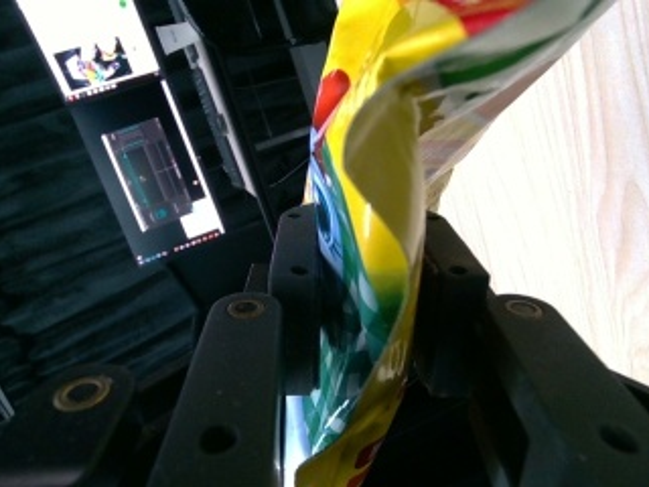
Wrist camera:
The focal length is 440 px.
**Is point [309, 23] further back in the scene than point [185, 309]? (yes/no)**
No

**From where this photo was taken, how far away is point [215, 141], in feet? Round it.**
~5 ft

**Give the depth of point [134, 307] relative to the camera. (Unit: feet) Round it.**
~7 ft

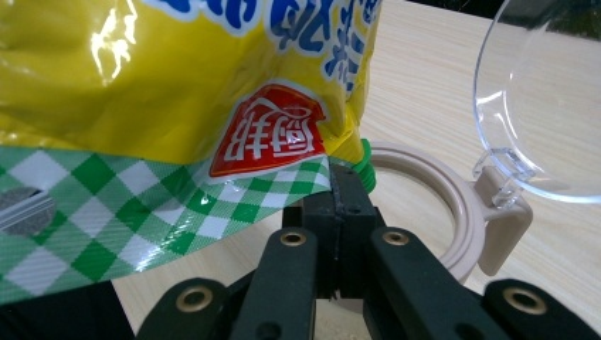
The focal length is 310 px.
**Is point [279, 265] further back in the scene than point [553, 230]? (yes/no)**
No

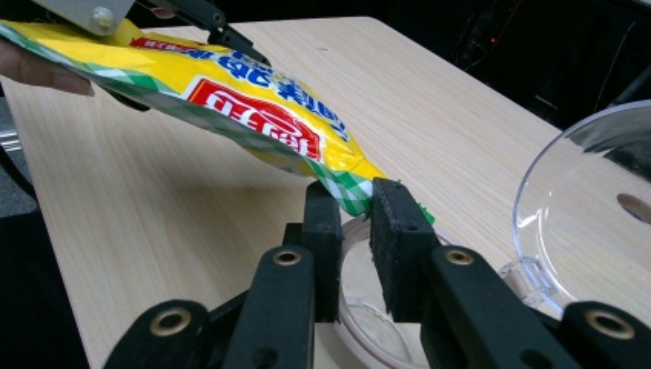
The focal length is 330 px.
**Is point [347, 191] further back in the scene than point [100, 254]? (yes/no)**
No

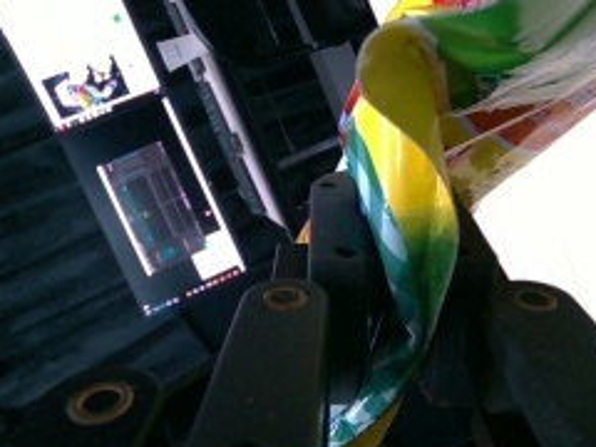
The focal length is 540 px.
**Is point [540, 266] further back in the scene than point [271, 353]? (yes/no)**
Yes

